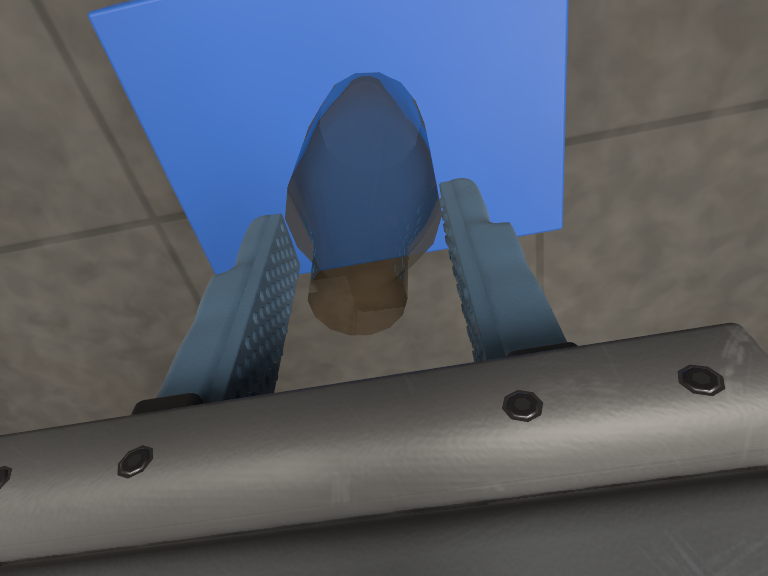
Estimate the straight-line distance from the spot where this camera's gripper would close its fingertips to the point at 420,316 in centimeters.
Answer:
60.5

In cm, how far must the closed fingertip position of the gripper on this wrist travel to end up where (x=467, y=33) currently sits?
32.2

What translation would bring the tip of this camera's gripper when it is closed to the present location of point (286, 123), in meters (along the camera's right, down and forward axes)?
(-0.083, -0.130, 0.291)

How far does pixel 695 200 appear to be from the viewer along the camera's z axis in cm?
64.0

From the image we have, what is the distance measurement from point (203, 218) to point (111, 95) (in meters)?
0.197

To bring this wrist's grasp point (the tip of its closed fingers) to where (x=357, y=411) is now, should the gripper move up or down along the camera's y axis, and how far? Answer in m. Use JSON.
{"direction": "down", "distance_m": 0.035}

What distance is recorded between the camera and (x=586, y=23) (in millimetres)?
514

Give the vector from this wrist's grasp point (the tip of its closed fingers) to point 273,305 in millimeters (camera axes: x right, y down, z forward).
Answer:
(-23, 24, -27)

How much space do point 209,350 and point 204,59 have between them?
0.388m

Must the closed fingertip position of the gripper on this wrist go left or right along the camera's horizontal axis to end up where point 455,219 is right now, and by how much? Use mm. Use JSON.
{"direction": "right", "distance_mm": 24}

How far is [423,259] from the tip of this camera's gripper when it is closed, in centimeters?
54.0

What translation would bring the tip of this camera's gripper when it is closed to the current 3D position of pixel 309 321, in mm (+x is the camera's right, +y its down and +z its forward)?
(-109, 71, 601)

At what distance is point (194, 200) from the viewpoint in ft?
1.595

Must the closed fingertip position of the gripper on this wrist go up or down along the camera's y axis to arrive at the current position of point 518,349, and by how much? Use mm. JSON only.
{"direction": "down", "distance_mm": 30}

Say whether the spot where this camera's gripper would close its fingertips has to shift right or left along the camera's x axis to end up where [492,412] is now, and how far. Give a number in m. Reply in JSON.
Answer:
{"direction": "right", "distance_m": 0.019}

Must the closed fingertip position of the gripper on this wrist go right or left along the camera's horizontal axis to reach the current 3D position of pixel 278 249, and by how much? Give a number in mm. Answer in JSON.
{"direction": "left", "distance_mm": 24}

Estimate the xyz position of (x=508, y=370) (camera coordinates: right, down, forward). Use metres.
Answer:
(0.016, 0.011, 0.064)

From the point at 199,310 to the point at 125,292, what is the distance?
68.8 centimetres

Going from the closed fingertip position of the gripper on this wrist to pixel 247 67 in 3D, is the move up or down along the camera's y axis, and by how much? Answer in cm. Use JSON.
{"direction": "up", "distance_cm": 16.7}

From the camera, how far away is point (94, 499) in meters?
0.061
